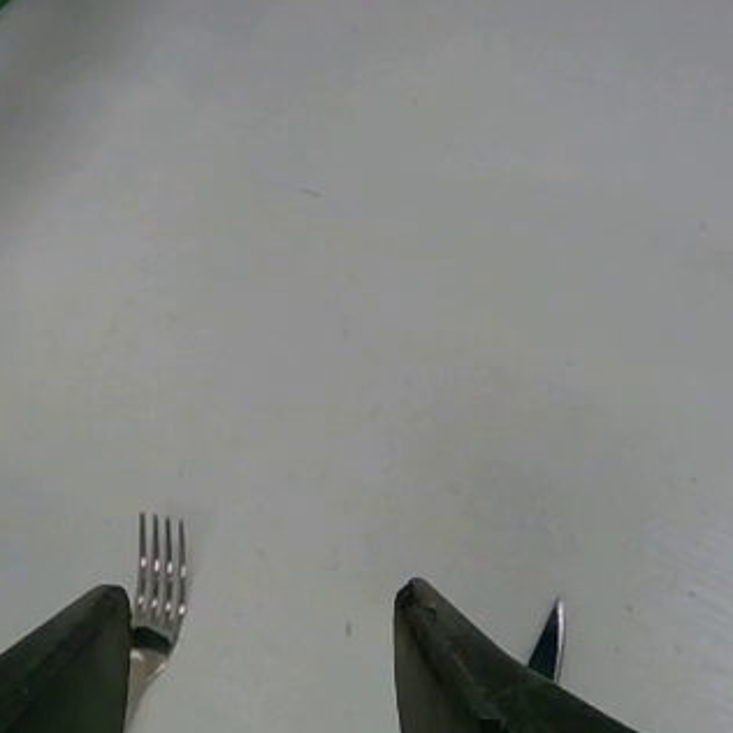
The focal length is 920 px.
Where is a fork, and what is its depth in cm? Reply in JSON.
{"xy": [161, 594], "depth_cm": 38.3}
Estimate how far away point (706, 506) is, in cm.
31.5
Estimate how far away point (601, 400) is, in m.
0.34
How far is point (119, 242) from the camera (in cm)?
46.8
